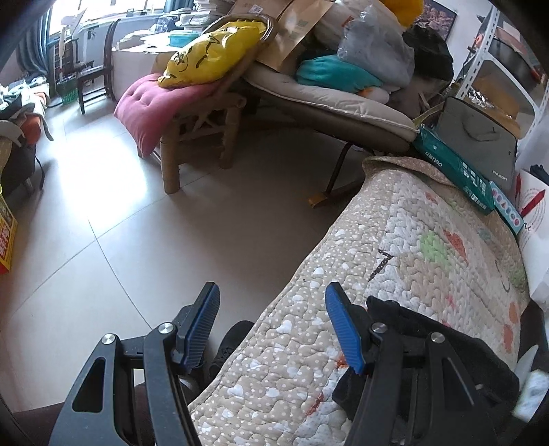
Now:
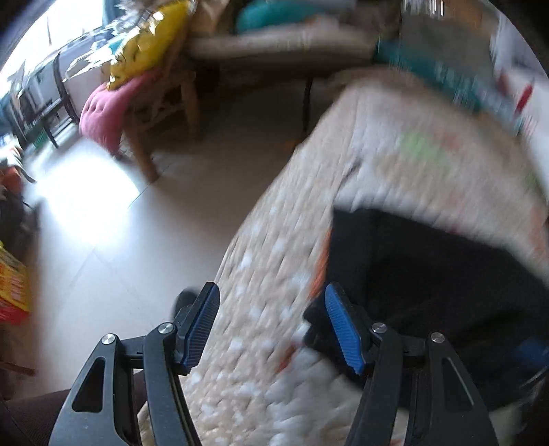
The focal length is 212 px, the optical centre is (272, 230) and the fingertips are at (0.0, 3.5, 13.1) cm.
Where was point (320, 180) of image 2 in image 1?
[355, 265]
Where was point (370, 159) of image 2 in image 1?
[396, 257]
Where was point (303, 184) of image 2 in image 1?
[340, 264]
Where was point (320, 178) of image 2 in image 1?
[355, 263]
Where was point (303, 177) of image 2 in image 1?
[340, 257]
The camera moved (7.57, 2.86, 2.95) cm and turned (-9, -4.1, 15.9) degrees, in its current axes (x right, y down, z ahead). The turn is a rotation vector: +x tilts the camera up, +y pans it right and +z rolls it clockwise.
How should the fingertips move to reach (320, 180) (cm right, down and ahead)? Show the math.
In image 1: (355, 265)
Lens distortion: too large to triangulate
Estimated depth ≈ 21.8 cm
Right of the camera ≈ 5.1 cm
Down from the camera ≈ -5.3 cm
From the fingertips = (right, down, depth) - fingertips = (5.1, -5.3, 21.8) - (0.0, 3.5, 13.1) = (5.1, -8.8, 8.7) cm
Between the fingers? no
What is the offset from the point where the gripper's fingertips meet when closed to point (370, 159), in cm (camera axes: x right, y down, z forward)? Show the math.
In image 1: (396, 257)
Lens distortion: too large to triangulate
Estimated depth ≈ 21.8 cm
Right of the camera ≈ 11.4 cm
Down from the camera ≈ -8.3 cm
From the fingertips = (right, down, depth) - fingertips = (11.4, -8.3, 21.8) - (0.0, 3.5, 13.1) = (11.4, -11.8, 8.7) cm
Between the fingers? no
